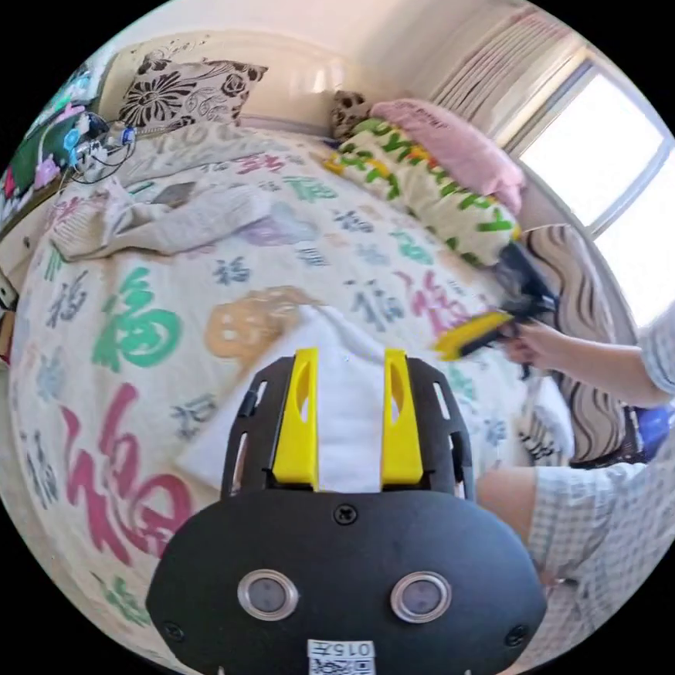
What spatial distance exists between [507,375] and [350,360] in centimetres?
49.4

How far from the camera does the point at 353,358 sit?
344 mm

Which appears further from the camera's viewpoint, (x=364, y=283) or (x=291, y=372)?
(x=364, y=283)

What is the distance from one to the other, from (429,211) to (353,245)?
524 millimetres

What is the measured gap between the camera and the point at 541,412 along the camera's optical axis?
39.6 centimetres

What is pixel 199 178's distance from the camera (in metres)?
0.455

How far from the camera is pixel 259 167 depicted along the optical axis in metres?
0.566

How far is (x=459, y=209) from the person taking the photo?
723 millimetres

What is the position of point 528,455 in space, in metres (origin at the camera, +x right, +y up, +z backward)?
(0.502, -0.312, -0.377)

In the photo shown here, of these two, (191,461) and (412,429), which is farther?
(191,461)

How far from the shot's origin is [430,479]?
0.180 ft

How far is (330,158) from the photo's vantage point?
0.739m

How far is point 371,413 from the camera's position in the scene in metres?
0.305

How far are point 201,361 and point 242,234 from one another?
11.10 inches

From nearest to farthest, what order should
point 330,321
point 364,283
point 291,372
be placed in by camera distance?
1. point 291,372
2. point 330,321
3. point 364,283

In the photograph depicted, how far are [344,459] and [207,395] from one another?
195 millimetres

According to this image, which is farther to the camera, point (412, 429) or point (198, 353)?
point (198, 353)

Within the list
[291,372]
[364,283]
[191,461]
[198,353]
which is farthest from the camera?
[364,283]

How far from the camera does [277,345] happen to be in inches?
12.27

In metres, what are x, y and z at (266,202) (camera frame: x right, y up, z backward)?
(-0.165, 0.306, -0.428)

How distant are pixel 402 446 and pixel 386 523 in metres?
0.028

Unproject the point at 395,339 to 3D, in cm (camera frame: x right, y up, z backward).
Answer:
(10.8, -0.3, -39.7)

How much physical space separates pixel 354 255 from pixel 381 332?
21.0 cm
